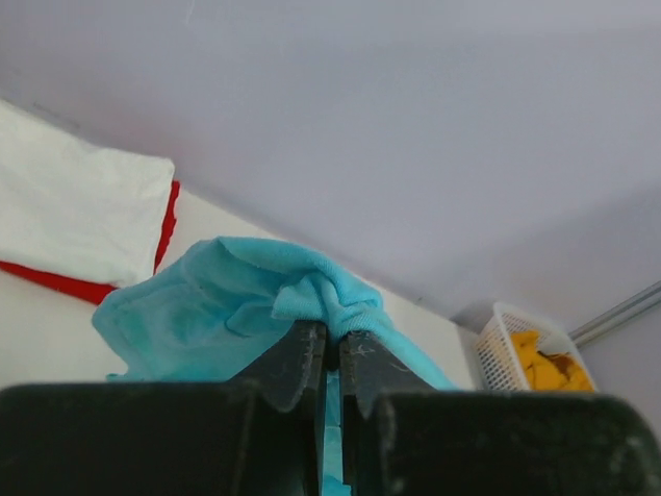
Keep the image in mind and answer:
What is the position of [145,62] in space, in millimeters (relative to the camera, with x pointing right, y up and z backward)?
(-248, 249, -602)

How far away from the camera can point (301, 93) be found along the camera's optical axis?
0.625m

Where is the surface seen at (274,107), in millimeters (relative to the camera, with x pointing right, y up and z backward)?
(-80, 200, -641)

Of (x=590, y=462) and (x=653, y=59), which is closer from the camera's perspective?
(x=590, y=462)

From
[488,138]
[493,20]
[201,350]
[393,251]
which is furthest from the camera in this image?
[393,251]

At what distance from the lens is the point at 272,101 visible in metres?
0.635

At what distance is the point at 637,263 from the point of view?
0.825 meters

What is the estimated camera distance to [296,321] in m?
0.123

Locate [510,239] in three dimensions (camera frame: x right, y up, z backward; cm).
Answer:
(32.3, 1.6, -79.5)

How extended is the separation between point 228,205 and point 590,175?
589 mm

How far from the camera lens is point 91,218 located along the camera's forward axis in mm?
523

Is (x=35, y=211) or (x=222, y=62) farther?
(x=222, y=62)

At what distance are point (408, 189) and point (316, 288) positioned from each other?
621 millimetres

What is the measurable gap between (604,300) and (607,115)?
43.8cm

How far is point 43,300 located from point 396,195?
51.1 centimetres

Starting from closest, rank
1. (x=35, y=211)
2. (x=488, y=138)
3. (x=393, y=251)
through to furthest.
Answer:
1. (x=35, y=211)
2. (x=488, y=138)
3. (x=393, y=251)

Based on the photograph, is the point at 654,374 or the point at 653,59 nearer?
the point at 653,59

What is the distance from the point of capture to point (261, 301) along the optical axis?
0.493ft

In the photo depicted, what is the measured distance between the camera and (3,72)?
0.618 m

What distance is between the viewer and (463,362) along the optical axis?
34.14 inches

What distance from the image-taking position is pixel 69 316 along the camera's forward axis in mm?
492

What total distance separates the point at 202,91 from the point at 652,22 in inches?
23.08

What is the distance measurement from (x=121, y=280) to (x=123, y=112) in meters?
0.284
